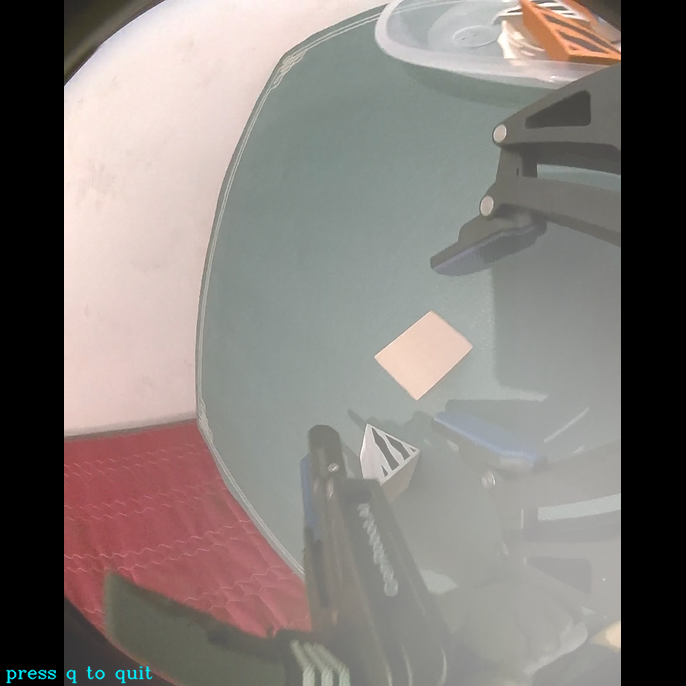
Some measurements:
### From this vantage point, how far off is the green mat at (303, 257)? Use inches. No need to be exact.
8

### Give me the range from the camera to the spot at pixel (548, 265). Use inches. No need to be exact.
4

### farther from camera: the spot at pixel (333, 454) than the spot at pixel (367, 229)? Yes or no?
no

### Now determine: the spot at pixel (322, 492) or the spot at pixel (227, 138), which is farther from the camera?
spot at pixel (227, 138)

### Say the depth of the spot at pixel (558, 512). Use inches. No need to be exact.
3

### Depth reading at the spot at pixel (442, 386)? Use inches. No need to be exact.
5

